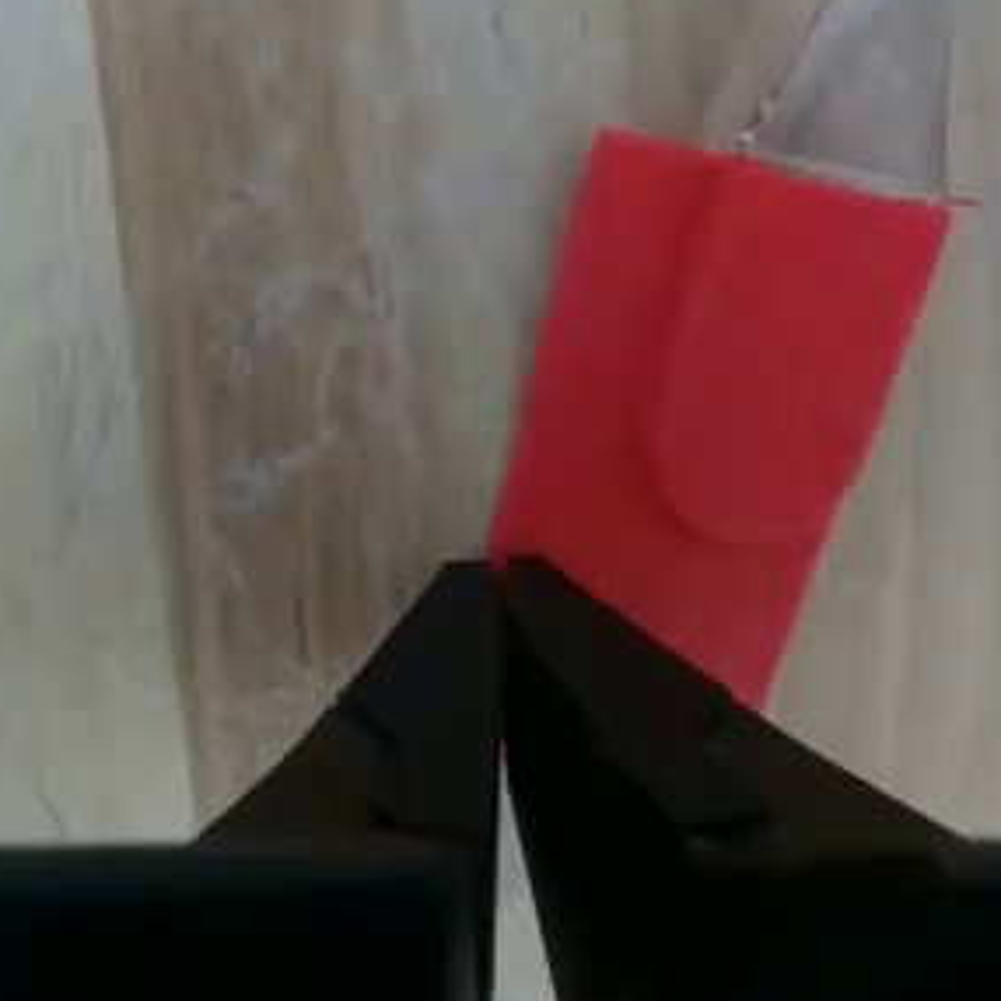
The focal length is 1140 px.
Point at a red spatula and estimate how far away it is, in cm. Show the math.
Pixel: (719, 425)
Endpoints: (622, 134), (940, 253)
Apparent span = √((940 − 622)² + (253 − 134)²) = 340 px
Actual span ≈ 2.9 cm
Depth = focal length × actual span / apparent span = 1140 × 2.9 / 340 = 9.7 cm
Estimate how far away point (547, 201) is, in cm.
10.3
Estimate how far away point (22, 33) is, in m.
0.093
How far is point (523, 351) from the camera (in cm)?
10.6
